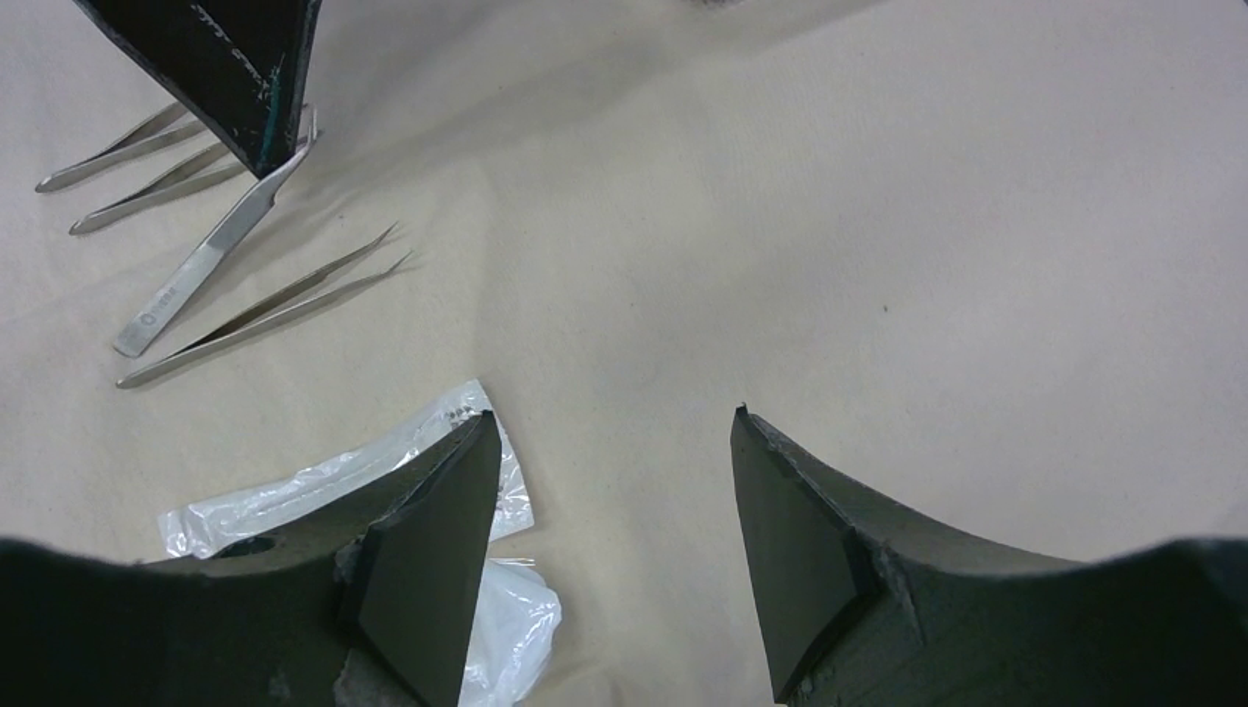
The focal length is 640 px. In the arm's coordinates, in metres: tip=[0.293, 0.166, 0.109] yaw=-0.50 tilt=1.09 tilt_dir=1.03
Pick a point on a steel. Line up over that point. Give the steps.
Steel: at (180, 183)
Spot straight below the gripper: (597, 450)
Gap right in the image ~ -0.168 m
Gap up in the image ~ 0.105 m
Image right, in the arm's axes = (cos(yaw), sin(yaw)) = (cos(-0.50), sin(-0.50)) = (0.878, -0.479)
Image up, in the arm's axes = (-sin(yaw), cos(yaw)) = (0.479, 0.878)
Move = gap right * image right + gap up * image up = -0.168 * (0.878, -0.479) + 0.105 * (0.479, 0.878) = (-0.097, 0.173) m
Target = tip + move = (0.293, 0.166) + (-0.097, 0.173) = (0.196, 0.339) m
Distance to move = sqrt((-0.097)**2 + 0.173**2) = 0.198 m
Lined up before the move (within 0.02 m)? 0.198 >= 0.02, so no
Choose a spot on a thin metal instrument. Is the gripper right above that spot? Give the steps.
Thin metal instrument: at (227, 234)
Spot straight below the gripper: (597, 450)
Gap right in the image ~ -0.147 m
Gap up in the image ~ 0.084 m
Image right, in the arm's axes = (cos(yaw), sin(yaw)) = (cos(-0.50), sin(-0.50)) = (0.878, -0.479)
Image up, in the arm's axes = (-sin(yaw), cos(yaw)) = (0.479, 0.878)
Move = gap right * image right + gap up * image up = -0.147 * (0.878, -0.479) + 0.084 * (0.479, 0.878) = (-0.089, 0.144) m
Target = tip + move = (0.293, 0.166) + (-0.089, 0.144) = (0.204, 0.310) m
Distance to move = sqrt((-0.089)**2 + 0.144**2) = 0.169 m
Lined up (within 0.02 m)? 0.169 >= 0.02, so no
